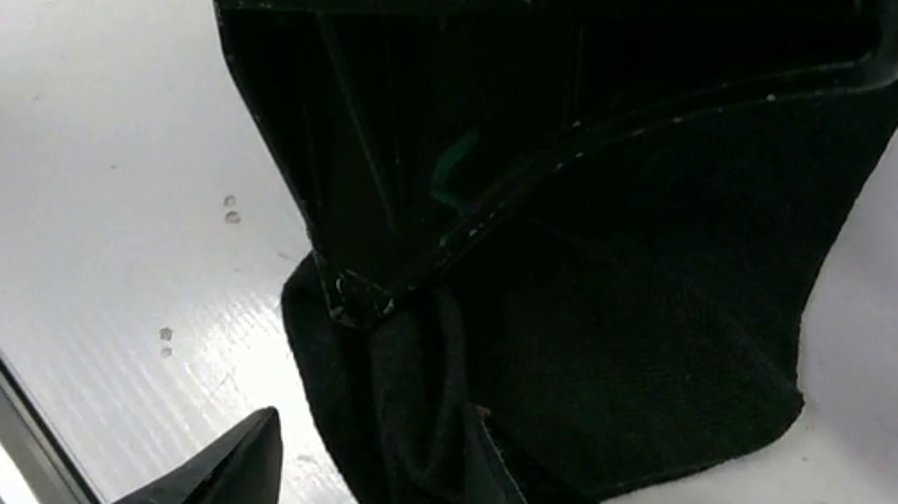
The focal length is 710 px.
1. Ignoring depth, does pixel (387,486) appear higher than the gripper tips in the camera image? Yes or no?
No.
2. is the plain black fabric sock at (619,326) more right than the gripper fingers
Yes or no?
Yes.
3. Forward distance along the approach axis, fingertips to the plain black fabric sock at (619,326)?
About 1.3 in along the axis.
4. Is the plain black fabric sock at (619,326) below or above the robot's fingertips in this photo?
In the photo, the plain black fabric sock at (619,326) is above the robot's fingertips.
